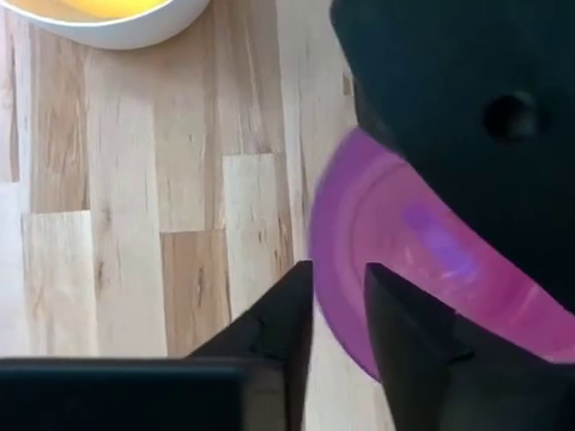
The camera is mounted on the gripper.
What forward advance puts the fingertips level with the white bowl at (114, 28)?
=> 13.9 cm
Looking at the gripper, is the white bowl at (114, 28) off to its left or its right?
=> left
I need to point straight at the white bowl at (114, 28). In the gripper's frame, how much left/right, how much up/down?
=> 11.7 cm to the left, 8.2 cm up
